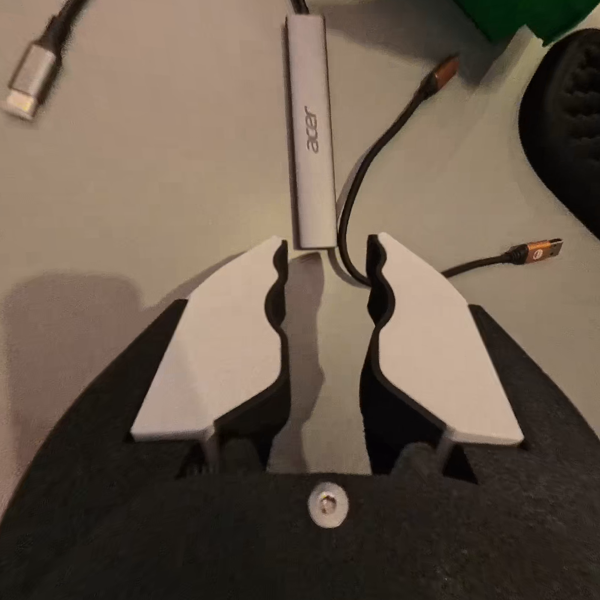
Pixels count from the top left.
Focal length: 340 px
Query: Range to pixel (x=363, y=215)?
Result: About 189 millimetres from the camera.
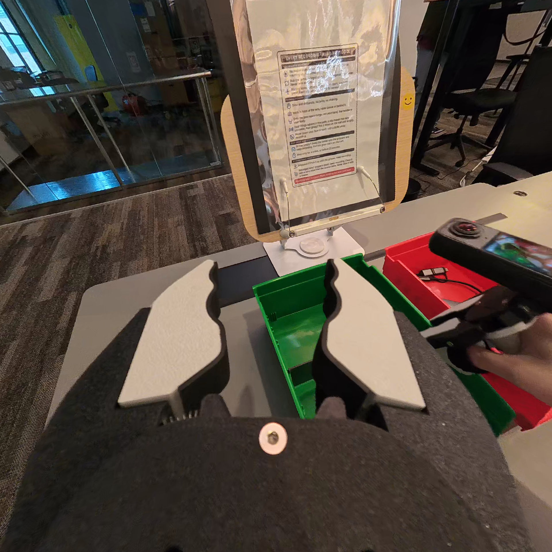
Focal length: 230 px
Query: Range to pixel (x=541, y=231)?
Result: About 588 millimetres from the camera.
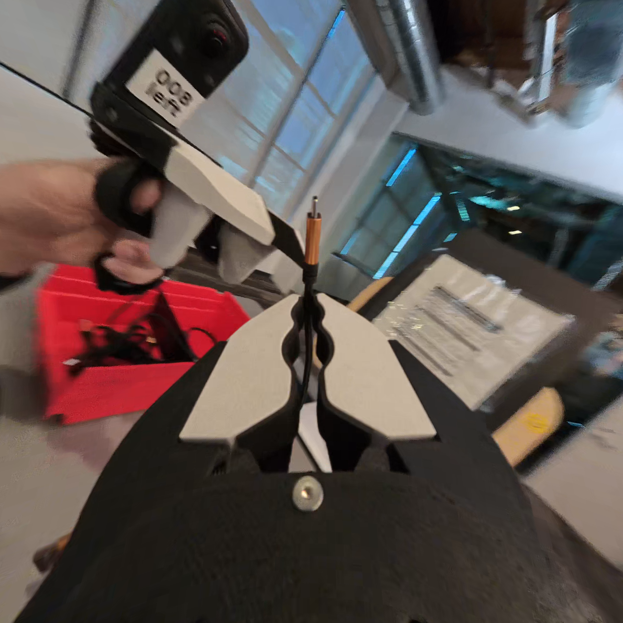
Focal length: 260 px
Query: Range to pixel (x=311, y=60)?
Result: About 2584 millimetres from the camera.
